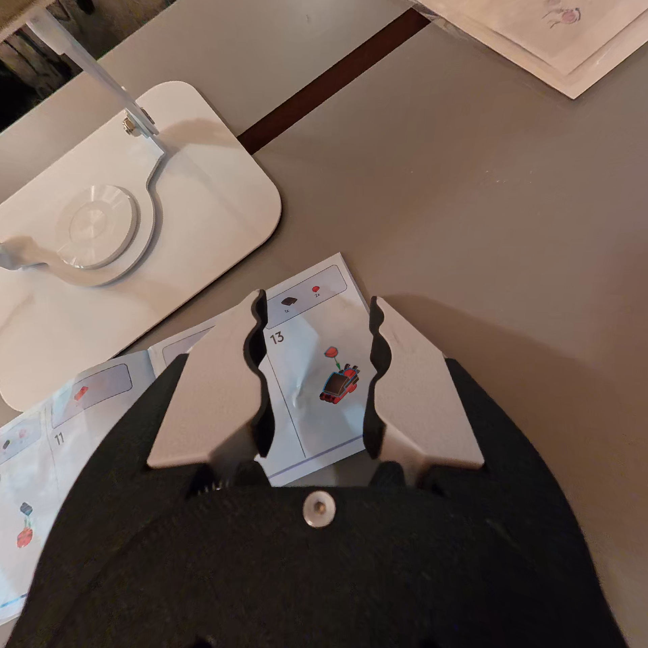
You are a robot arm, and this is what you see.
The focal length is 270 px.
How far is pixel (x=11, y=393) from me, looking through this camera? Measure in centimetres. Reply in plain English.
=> That's 18 centimetres.
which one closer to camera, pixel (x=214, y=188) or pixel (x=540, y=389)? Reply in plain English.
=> Pixel (x=540, y=389), by the look of it.
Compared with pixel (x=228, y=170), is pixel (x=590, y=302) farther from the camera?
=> No
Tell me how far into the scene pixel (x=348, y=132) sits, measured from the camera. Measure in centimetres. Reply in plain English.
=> Close to 18 centimetres.
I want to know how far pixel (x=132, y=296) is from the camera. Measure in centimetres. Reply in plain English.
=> I'd say 18 centimetres.
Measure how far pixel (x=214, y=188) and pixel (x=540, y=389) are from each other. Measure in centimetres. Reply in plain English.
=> Just about 23 centimetres.
